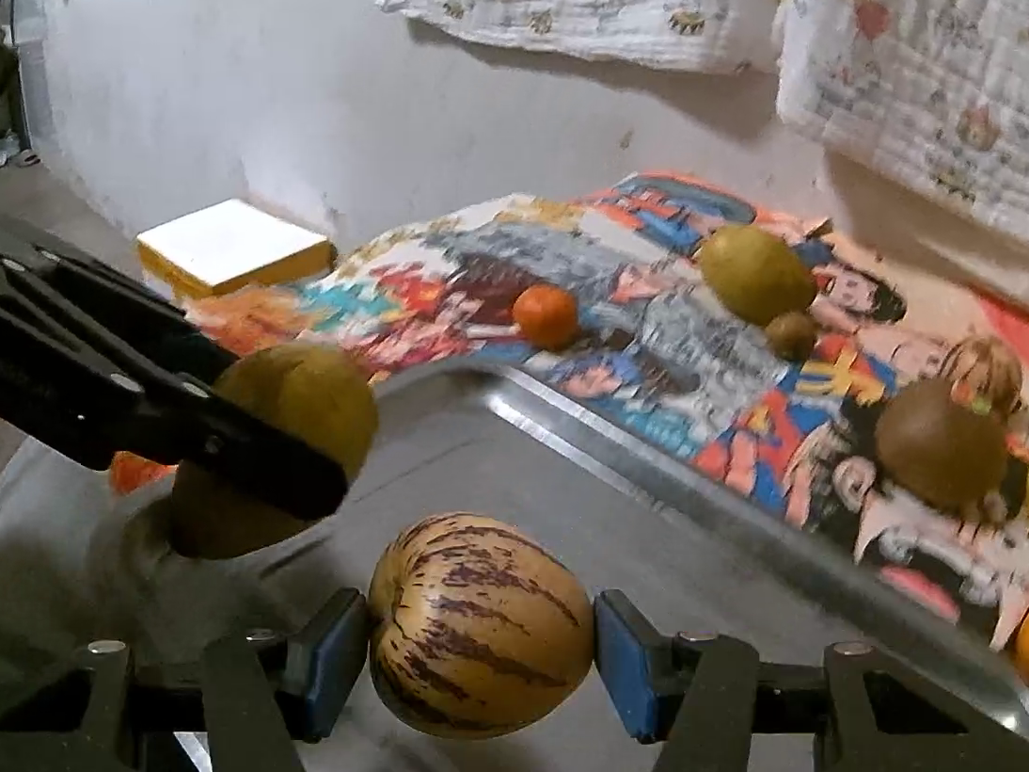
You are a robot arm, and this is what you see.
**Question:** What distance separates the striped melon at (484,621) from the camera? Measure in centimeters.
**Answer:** 11.6

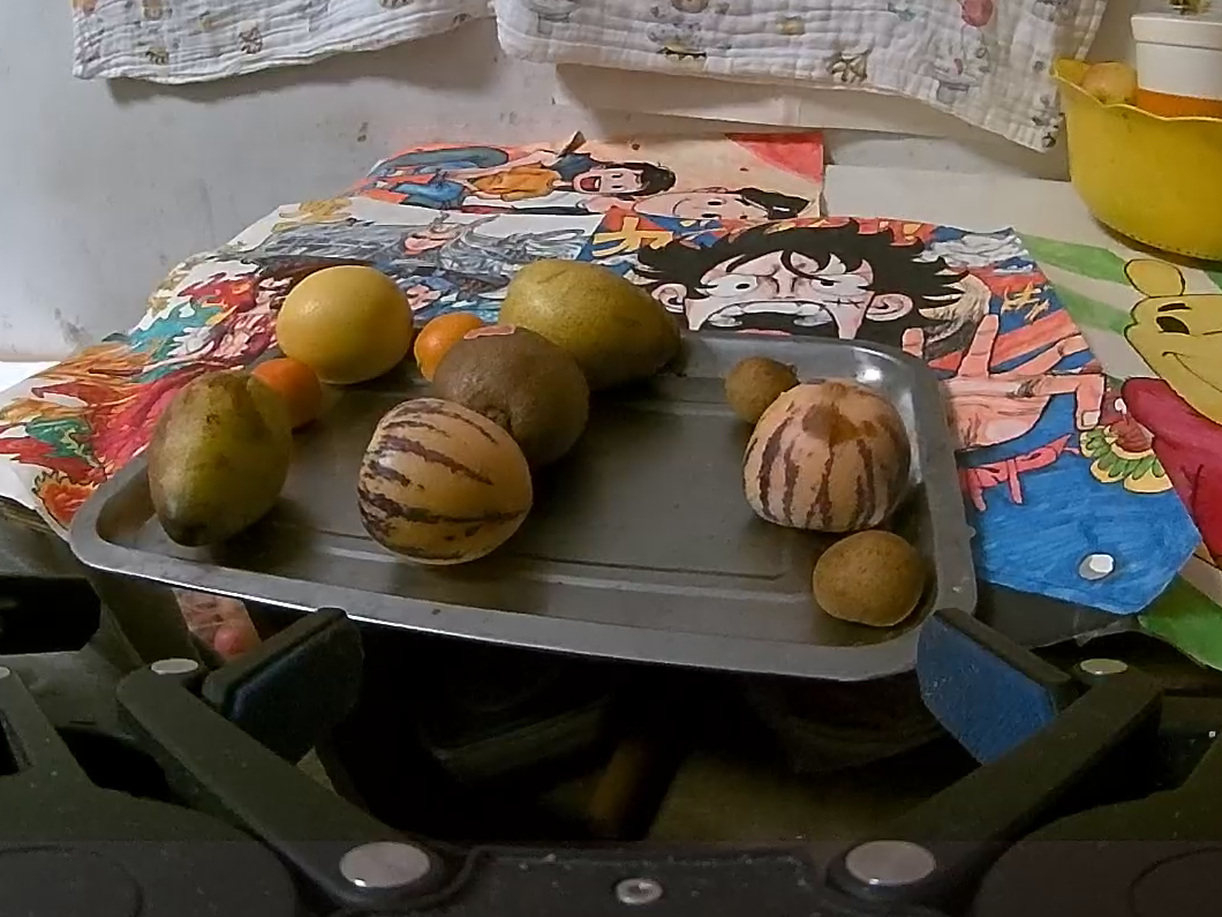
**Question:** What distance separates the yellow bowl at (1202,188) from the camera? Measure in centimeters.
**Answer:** 41.8

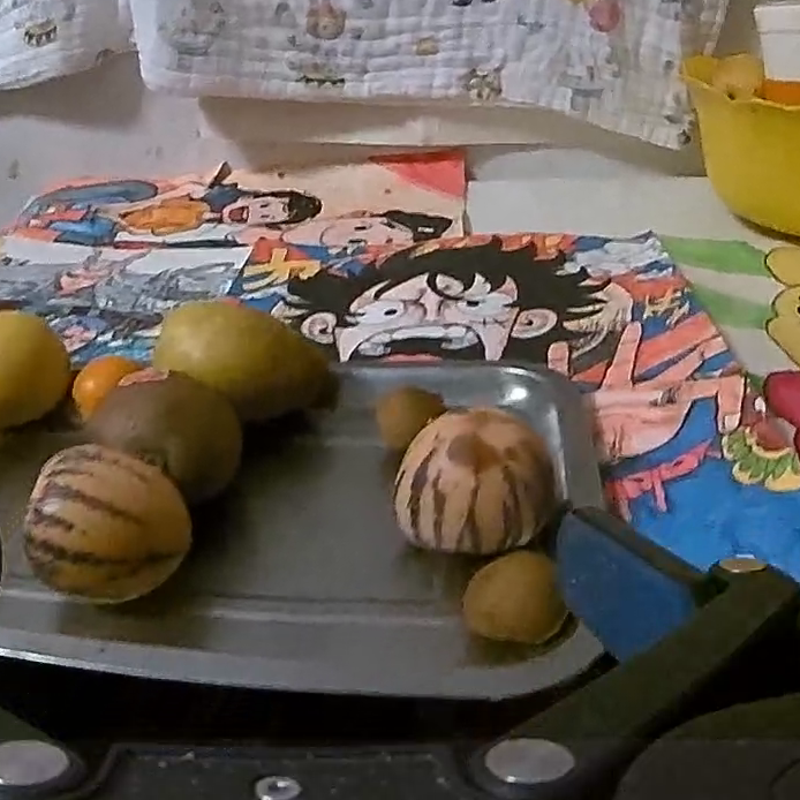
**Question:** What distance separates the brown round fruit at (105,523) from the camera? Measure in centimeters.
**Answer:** 24.5

